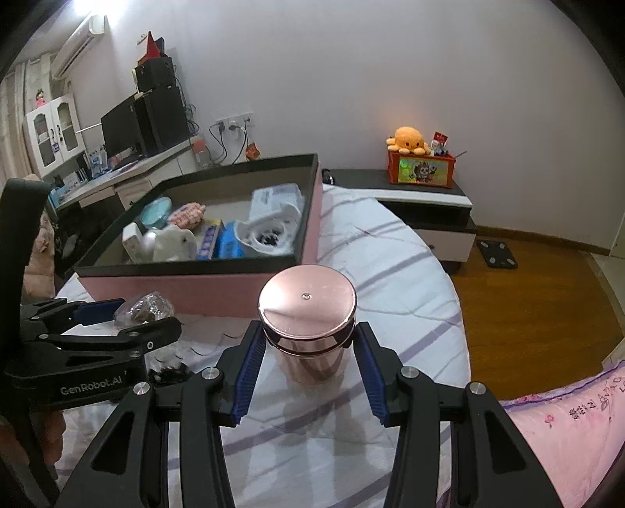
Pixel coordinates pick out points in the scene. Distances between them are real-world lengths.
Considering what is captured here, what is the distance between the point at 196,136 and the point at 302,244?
1479 mm

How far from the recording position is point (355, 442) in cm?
10.7

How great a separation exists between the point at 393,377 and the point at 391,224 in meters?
0.215

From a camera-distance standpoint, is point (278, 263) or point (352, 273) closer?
point (278, 263)

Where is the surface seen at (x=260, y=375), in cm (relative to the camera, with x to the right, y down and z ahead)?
(-3.2, 7.2, 14.7)

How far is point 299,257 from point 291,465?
0.127 meters

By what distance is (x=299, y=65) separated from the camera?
0.917 m

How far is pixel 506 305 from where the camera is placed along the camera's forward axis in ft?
2.985

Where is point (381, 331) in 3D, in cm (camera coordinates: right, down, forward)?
(5.2, 4.5, 16.1)

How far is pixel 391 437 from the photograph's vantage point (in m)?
0.105

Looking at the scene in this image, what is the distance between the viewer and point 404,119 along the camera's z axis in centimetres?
102.9

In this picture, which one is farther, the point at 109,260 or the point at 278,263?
the point at 109,260

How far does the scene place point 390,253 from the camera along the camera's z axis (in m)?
0.221

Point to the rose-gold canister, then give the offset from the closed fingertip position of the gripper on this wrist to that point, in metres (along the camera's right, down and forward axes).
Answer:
(307, 313), offset (-0.001, -0.016, -0.023)

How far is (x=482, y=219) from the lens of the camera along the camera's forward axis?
1.284 metres

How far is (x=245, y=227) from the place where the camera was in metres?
0.191

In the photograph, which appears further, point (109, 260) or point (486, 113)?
point (486, 113)
